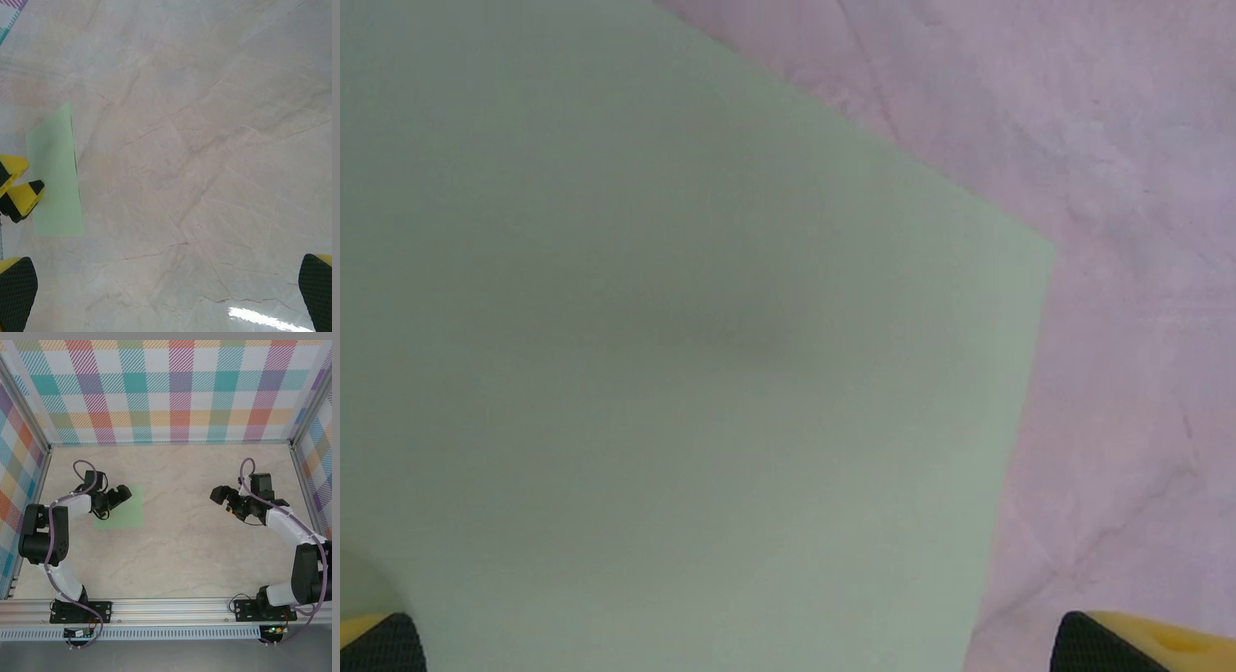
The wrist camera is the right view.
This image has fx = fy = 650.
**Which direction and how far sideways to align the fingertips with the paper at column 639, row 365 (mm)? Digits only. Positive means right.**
-16

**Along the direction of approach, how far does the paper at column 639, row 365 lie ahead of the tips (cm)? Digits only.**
3.2

